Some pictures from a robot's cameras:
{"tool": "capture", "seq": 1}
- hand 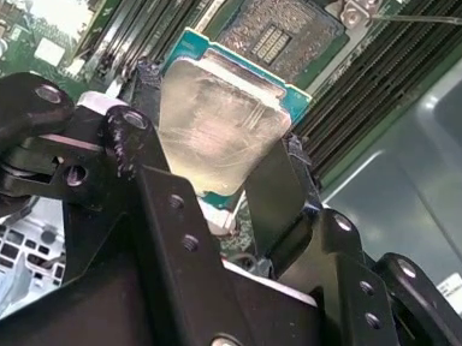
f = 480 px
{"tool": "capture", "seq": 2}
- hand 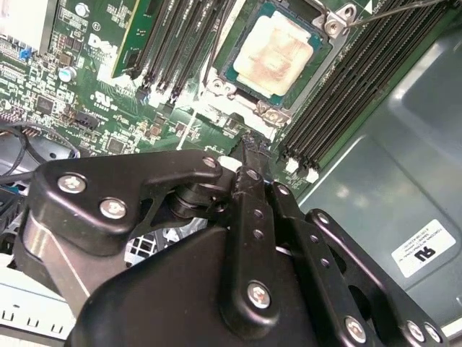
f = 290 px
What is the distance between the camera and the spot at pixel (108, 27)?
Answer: 7.3 inches
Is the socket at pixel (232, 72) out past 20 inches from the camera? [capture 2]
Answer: no
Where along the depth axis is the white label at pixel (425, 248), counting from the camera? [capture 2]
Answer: 5.6 inches
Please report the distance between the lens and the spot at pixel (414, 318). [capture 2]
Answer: 3.4 inches
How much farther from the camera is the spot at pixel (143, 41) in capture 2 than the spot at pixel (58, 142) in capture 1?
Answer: 3.3 inches
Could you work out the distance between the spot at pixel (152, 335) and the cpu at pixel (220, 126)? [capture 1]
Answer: 3.5 inches
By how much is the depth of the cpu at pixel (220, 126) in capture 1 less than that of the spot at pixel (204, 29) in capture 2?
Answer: 1.5 inches
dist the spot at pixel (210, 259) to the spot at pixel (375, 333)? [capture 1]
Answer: 1.3 inches
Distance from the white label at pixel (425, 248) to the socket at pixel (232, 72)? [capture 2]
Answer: 6.1 inches
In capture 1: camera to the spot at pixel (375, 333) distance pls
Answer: 3.4 inches
